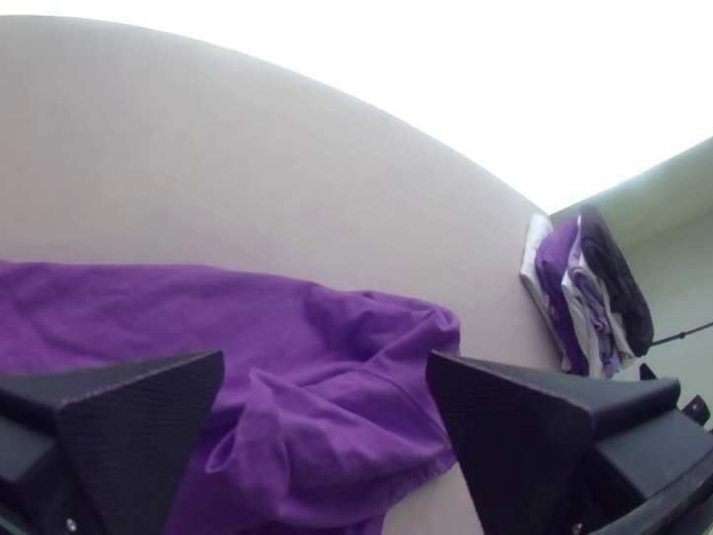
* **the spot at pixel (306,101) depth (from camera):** 35 centimeters.
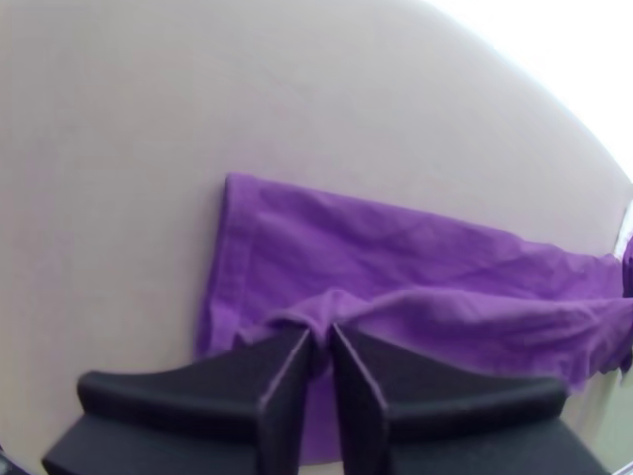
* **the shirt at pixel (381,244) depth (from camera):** 21 centimeters.
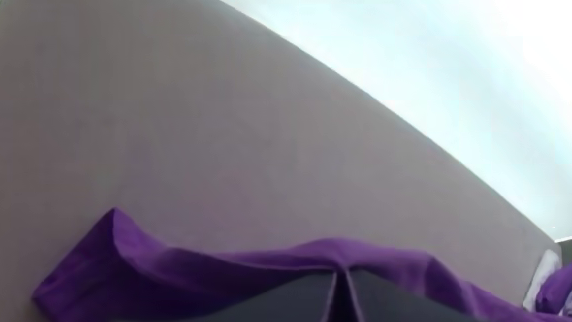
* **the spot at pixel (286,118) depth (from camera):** 35 centimeters.
